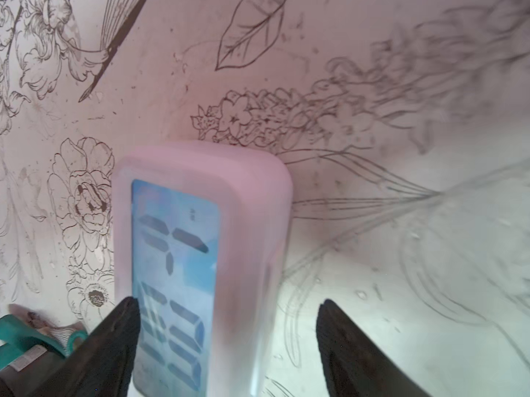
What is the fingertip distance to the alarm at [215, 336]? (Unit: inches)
0.4
